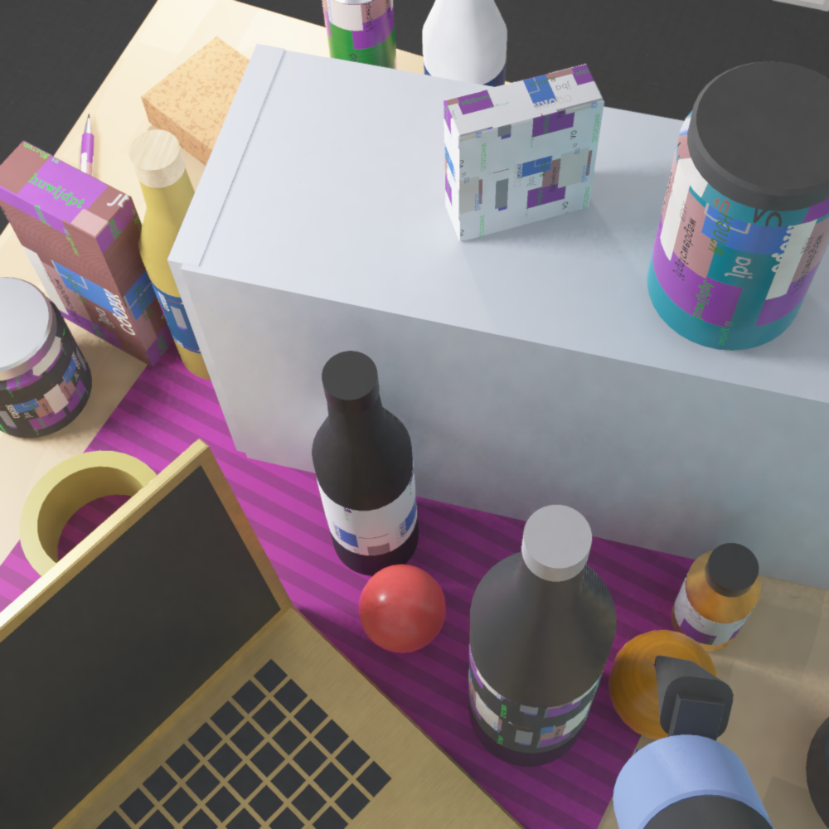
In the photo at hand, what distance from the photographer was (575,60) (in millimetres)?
1895

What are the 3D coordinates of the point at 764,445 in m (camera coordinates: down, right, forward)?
(0.017, 0.193, 0.711)

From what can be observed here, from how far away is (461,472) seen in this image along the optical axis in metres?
0.849

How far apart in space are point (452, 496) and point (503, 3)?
1266 mm

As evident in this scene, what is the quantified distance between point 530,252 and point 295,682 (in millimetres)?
326

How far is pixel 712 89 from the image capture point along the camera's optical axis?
0.576 meters

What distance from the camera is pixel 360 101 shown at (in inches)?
29.67

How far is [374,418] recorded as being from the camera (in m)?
0.710

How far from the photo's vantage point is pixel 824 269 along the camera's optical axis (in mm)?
691

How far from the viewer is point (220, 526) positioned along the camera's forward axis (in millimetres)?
741

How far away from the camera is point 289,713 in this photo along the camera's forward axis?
0.825 meters

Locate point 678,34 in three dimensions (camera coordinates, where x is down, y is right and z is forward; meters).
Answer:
(-0.565, 0.392, 1.912)

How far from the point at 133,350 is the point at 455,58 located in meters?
0.315

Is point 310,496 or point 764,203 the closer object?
point 764,203

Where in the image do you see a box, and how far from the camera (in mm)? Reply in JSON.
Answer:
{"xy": [84, 250], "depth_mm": 837}

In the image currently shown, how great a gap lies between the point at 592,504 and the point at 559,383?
156 mm

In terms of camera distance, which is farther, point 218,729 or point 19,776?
point 218,729

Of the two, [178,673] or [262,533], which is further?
[262,533]
